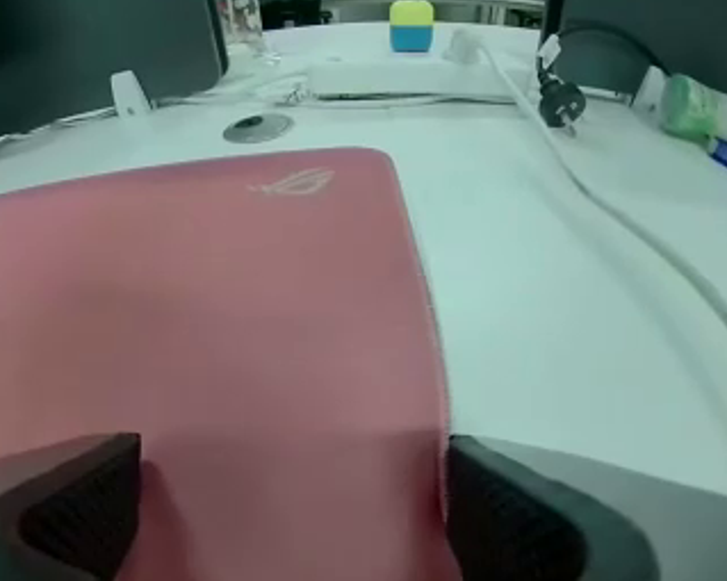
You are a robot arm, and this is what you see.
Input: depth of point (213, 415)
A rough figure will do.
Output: 5 in
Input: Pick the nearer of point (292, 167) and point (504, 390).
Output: point (504, 390)
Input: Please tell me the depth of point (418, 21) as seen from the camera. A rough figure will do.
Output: 11 in
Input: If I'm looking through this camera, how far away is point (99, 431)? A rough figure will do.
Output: 4 in
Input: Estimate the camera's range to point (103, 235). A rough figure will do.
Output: 7 in
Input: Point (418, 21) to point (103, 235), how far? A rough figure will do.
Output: 13 in
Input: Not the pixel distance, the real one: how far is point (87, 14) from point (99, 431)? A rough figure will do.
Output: 17 in
